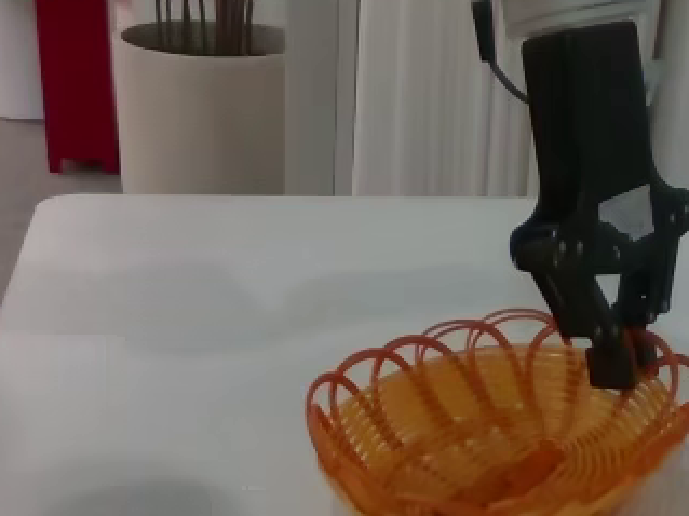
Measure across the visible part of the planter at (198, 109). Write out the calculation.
True size ≈ 30.5 cm
Edges: (117, 109), (284, 109)
Size in the image = 284 − 117 = 167 px
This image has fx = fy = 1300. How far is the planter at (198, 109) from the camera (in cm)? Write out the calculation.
Depth = focal length × true size / size in the image = 1300 × 30.5 / 167 = 237.4 cm
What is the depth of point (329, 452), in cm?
47.6
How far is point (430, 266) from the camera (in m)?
0.753
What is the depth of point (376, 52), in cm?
201.8
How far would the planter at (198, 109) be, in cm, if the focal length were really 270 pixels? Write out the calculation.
Depth = focal length × true size / size in the image = 270 × 30.5 / 167 = 49.3 cm
